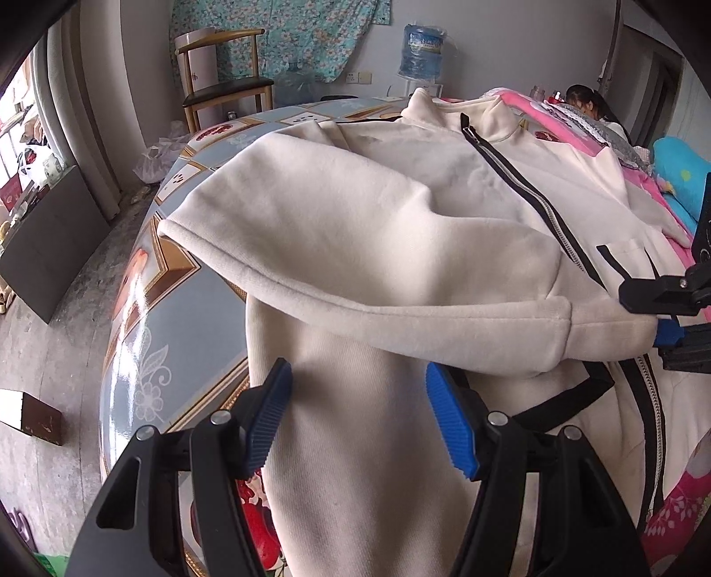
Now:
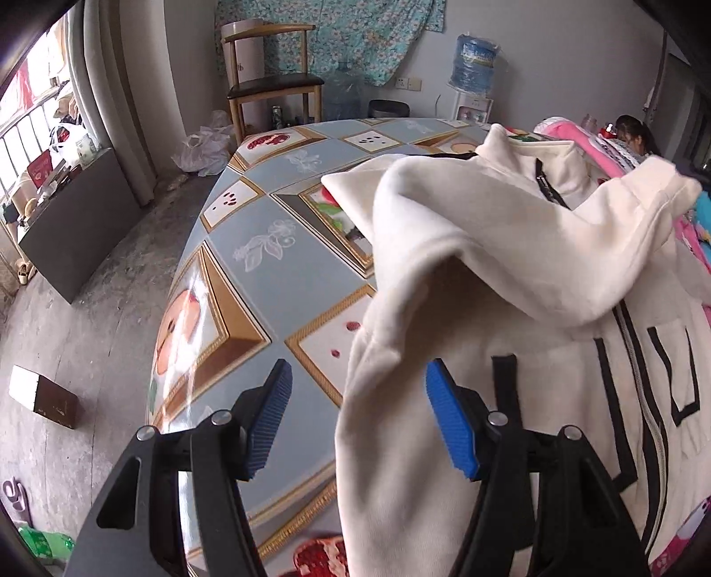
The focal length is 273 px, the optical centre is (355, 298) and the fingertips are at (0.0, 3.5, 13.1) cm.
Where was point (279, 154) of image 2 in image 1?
[222, 139]
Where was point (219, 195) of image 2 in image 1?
[170, 178]
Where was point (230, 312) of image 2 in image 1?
[171, 252]
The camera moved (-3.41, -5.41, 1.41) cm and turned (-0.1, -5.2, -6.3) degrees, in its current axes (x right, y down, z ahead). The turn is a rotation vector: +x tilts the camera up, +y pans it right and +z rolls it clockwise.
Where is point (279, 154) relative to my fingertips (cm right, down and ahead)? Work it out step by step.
Match in image 1: (222, 139)
Lens distortion: too large to triangulate
Depth by eye: about 27.6 cm
Right of the camera: about -8.8 cm
Down from the camera: about -16.7 cm
Offset = (right, down, depth) - fingertips = (-8.8, -16.7, 27.6) - (0.0, 3.5, 13.1) = (-8.8, -20.2, 14.5) cm
Would the fingertips close on that exact spot? no
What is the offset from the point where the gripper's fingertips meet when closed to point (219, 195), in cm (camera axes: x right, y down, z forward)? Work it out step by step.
Match in image 1: (170, 178)
Lens distortion: too large to triangulate
Depth by eye: about 24.7 cm
Right of the camera: about -14.3 cm
Down from the camera: about -10.9 cm
Offset = (right, down, depth) - fingertips = (-14.3, -10.9, 24.7) - (0.0, 3.5, 13.1) = (-14.3, -14.4, 11.6) cm
Would the fingertips close on that exact spot? no
